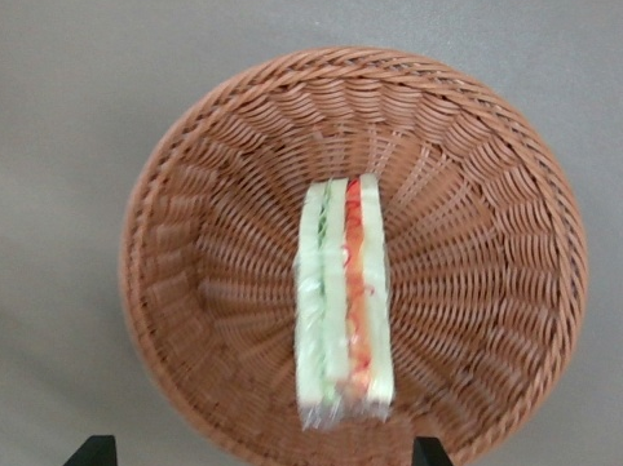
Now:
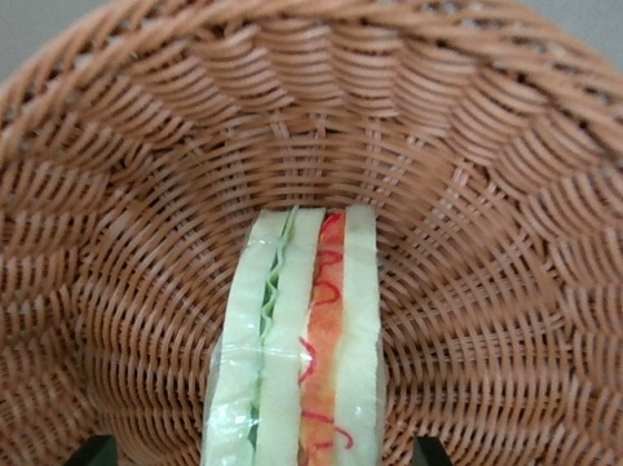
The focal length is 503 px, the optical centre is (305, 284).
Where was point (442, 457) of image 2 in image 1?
on the gripper
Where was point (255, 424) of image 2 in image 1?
[322, 286]
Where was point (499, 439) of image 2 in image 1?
[467, 311]
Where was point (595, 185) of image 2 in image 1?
[492, 148]
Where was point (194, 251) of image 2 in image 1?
[271, 212]
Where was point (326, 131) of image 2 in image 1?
[344, 132]
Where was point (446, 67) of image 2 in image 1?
[406, 94]
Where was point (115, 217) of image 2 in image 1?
[221, 197]
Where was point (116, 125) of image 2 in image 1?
[226, 141]
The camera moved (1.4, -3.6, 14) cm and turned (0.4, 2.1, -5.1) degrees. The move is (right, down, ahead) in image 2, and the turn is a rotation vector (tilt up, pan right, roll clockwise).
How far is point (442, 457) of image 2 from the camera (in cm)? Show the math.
In image 1: it moves with the camera, so can't triangulate
Depth by eye ≈ 13.1 cm
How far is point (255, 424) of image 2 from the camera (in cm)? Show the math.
In image 1: (322, 286)
Lens distortion: small
Without the rotation = (322, 286) rotated by (-0.4, -2.1, 5.1) degrees = (303, 290)
Disparity in y = 290 - 424 = -134 px
Pixels from centre = 290 - 284 = 6 px
Depth = (focal length · move down - pixels from centre · move ahead) / disparity = (503 · (-3.6) - 6 · 14) / (-134) = (-1810.8 - 84) / (-134) = -1894.8 / (-134) = 14.1 cm
